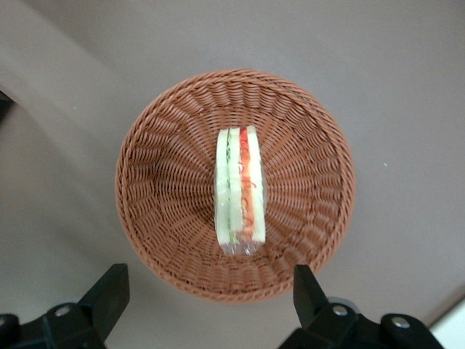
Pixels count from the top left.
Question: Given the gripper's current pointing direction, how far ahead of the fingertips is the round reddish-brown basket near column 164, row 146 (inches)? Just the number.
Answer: 9.0

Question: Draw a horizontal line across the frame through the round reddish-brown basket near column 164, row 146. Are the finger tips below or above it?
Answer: Below

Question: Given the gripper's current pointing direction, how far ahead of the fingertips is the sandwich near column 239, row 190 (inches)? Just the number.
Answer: 5.6

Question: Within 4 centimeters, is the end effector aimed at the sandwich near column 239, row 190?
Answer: Yep

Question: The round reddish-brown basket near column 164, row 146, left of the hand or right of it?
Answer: left

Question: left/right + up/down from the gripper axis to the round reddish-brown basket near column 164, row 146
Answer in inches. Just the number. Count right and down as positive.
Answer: [-3.2, -2.3]

